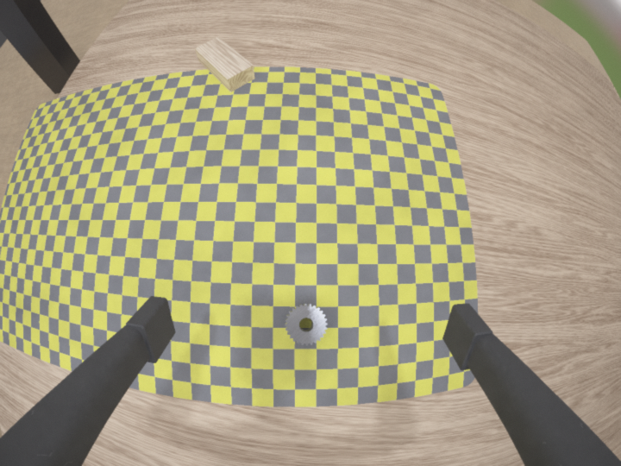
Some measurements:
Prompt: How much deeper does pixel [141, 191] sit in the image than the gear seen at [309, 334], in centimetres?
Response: 3.3

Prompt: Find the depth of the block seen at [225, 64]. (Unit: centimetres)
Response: 25.2

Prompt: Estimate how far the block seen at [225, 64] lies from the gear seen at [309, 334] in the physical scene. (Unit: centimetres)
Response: 27.5

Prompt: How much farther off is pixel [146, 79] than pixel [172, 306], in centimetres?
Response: 5.4

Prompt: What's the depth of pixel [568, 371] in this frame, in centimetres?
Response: 21.9

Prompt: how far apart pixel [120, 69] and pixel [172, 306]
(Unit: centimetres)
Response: 32.0

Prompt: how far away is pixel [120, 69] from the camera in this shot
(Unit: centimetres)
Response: 27.2

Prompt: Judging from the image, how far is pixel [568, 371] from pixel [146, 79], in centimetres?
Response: 64.7

